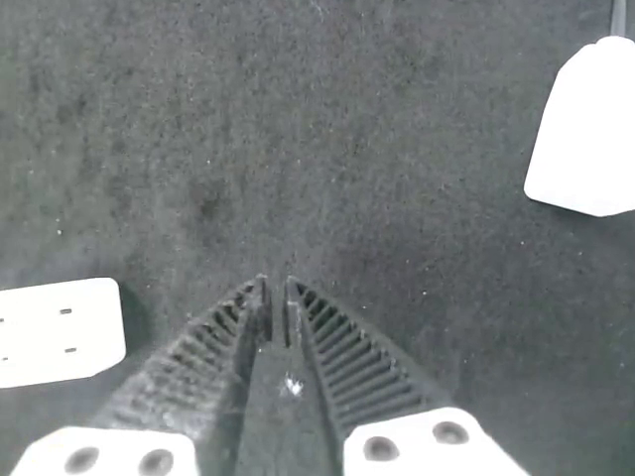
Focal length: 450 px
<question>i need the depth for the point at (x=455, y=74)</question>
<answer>That's 15.6 centimetres.</answer>
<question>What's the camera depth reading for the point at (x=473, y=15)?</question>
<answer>The point at (x=473, y=15) sits about 15.7 centimetres away.</answer>
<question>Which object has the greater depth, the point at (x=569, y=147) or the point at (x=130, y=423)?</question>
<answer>The point at (x=569, y=147) is further.</answer>
